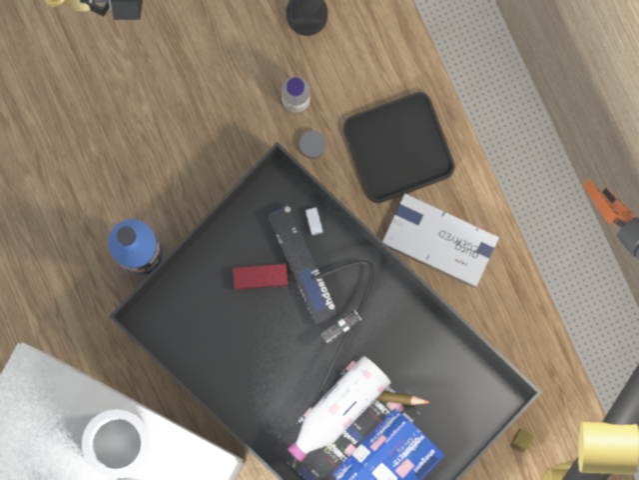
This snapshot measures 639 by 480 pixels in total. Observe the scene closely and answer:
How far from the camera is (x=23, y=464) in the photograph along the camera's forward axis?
3.68 meters

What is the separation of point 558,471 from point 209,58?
0.92 metres

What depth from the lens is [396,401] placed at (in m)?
4.07

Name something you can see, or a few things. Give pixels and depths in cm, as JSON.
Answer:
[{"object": "box", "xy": [302, 265], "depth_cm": 410.0}]

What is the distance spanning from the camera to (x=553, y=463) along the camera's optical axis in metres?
4.11

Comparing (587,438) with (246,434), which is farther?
(246,434)

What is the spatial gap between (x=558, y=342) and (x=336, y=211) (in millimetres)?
435

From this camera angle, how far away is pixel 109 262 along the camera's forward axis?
4139 millimetres

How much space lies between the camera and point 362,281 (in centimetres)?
413.4

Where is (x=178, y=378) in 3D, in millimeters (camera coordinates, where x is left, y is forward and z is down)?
(234, 4052, 229)

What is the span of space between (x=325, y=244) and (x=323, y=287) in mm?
84

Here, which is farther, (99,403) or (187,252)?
(187,252)

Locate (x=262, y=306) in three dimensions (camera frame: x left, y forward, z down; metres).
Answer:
(0.097, 4.129, 0.112)

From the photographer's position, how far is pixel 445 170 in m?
4.15

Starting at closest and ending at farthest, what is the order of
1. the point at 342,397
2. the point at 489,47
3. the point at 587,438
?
1. the point at 587,438
2. the point at 342,397
3. the point at 489,47

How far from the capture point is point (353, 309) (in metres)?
4.13

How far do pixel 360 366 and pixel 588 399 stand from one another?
41.4 centimetres

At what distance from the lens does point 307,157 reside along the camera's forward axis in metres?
4.16
